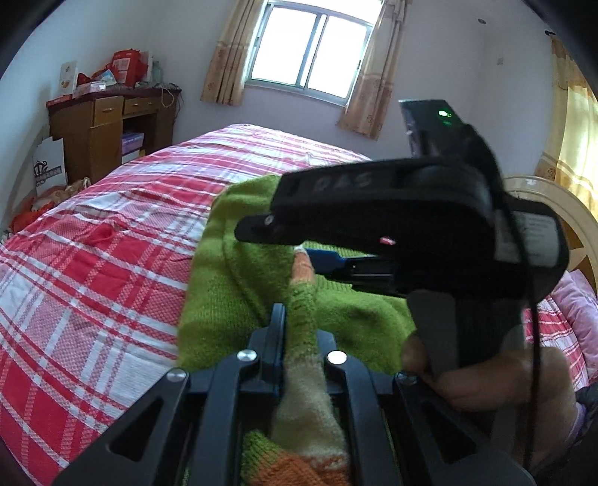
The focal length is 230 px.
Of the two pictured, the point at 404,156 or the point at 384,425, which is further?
the point at 404,156

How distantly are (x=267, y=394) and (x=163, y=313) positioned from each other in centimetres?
10.1

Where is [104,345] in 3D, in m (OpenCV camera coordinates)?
(-0.115, 0.055, 0.097)

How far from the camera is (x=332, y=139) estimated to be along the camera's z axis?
1.753 m

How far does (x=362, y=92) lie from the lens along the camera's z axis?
56.76 inches

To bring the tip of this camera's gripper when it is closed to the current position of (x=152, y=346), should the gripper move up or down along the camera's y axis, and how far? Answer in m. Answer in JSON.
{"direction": "down", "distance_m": 0.021}

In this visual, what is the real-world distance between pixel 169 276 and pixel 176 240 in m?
0.047

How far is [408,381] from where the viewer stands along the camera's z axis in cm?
6.5

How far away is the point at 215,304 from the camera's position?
119 mm

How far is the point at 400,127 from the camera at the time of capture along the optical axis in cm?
159.5

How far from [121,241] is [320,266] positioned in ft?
0.566

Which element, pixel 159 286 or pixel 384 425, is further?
pixel 159 286

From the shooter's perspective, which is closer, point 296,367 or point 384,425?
point 384,425

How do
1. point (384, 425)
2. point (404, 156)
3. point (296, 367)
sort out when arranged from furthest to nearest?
point (404, 156) → point (296, 367) → point (384, 425)

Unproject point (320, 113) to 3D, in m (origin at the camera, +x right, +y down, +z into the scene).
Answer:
(0.227, -1.165, 1.631)

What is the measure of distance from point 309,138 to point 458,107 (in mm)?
1486

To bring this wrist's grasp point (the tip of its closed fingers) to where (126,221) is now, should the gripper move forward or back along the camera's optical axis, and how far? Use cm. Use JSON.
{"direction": "forward", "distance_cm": 5.4}

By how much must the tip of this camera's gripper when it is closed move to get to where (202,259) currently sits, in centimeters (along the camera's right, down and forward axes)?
(-5.8, -3.2, 1.0)

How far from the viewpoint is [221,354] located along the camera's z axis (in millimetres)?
105

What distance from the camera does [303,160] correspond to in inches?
23.35

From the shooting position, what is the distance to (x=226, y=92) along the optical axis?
4.756ft

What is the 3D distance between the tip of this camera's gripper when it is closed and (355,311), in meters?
0.056

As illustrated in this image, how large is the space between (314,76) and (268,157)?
1.636 meters

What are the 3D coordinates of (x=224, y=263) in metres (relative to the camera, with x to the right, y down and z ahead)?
(-0.042, 0.005, 0.138)

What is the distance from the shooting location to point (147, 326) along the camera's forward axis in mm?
121

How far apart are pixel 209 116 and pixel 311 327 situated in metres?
2.068

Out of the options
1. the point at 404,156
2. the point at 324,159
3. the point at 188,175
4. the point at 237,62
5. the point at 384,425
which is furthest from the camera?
the point at 404,156
